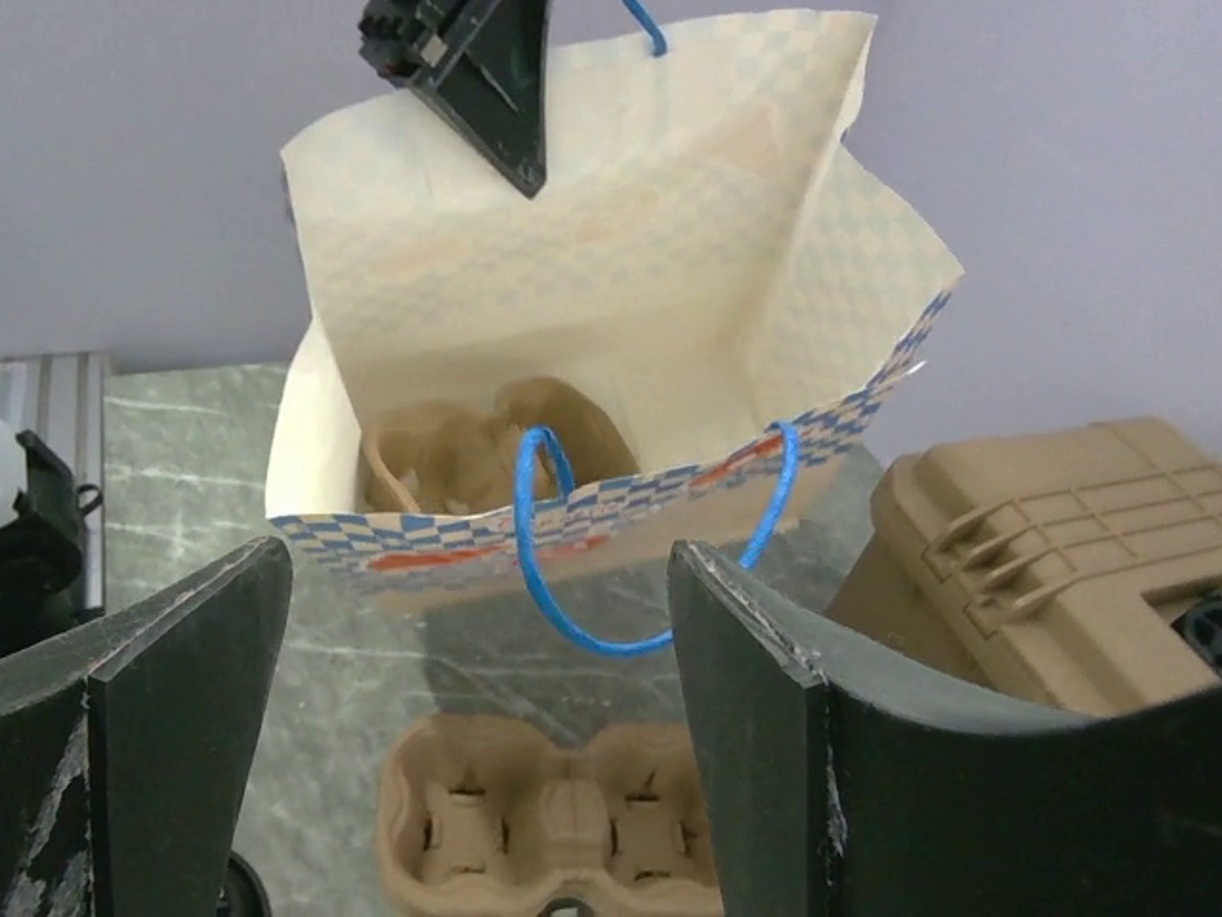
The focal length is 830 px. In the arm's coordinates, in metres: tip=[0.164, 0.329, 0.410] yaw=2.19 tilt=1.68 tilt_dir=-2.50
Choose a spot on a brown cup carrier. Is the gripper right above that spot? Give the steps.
Brown cup carrier: at (533, 830)
Where the gripper would land: (410, 909)
Error right in the picture ≈ 0.069 m
Error up in the picture ≈ 0.095 m
Picture right, in the arm's axes = (cos(yaw), sin(yaw)) = (cos(2.19), sin(2.19)) = (-0.580, 0.814)
Picture up, in the arm's axes = (-sin(yaw), cos(yaw)) = (-0.814, -0.580)
Move = error right * picture right + error up * picture up = 0.069 * (-0.580, 0.814) + 0.095 * (-0.814, -0.580) = (-0.117, 0.001) m
Target = tip + move = (0.164, 0.329) + (-0.117, 0.001) = (0.047, 0.330) m
Length of the move = sqrt((-0.117)^2 + 0.001^2) = 0.117 m
Lined up (within 0.02 m)? 0.117 >= 0.02, so no
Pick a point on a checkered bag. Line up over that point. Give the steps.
Checkered bag: at (713, 277)
Where the gripper would land: (410, 909)
Error right in the picture ≈ 0.137 m
Error up in the picture ≈ 0.320 m
Picture right, in the arm's axes = (cos(yaw), sin(yaw)) = (cos(2.19), sin(2.19)) = (-0.580, 0.814)
Picture up, in the arm's axes = (-sin(yaw), cos(yaw)) = (-0.814, -0.580)
Move = error right * picture right + error up * picture up = 0.137 * (-0.580, 0.814) + 0.320 * (-0.814, -0.580) = (-0.340, -0.074) m
Target = tip + move = (0.164, 0.329) + (-0.340, -0.074) = (-0.176, 0.255) m
Length of the move = sqrt((-0.340)^2 + (-0.074)^2) = 0.348 m
Lined up to begin with (within 0.02 m)? 0.348 >= 0.02, so no
